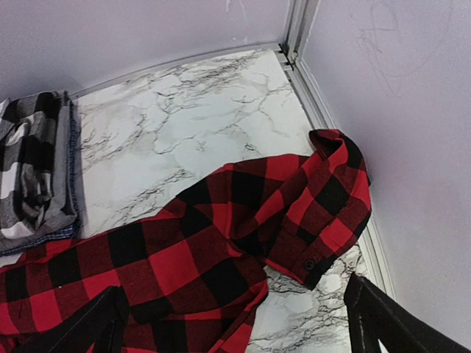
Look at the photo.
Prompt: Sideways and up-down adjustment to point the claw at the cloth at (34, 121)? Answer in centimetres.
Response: Left by 24.1 cm and up by 3.9 cm.

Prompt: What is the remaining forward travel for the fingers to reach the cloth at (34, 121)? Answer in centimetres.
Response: 19.0 cm.

